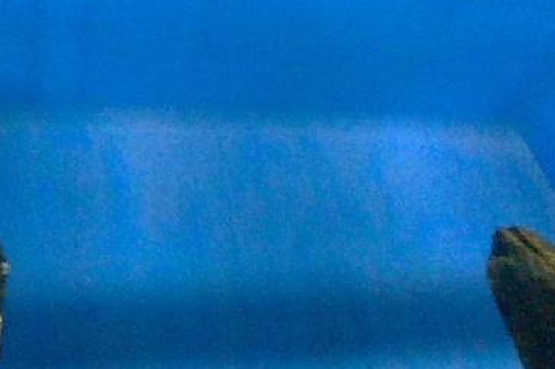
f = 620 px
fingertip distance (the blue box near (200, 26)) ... 249 millimetres.
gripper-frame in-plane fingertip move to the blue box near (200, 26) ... 4 millimetres left and 63 millimetres down.
